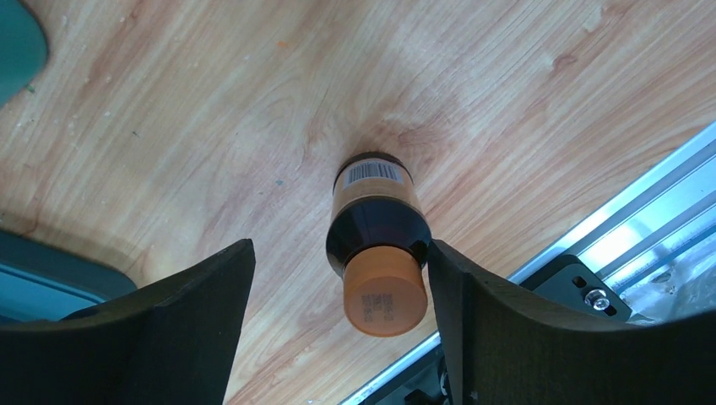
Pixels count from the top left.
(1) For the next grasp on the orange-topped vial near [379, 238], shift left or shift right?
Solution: Right
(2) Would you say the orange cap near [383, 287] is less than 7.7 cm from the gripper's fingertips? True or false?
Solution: True
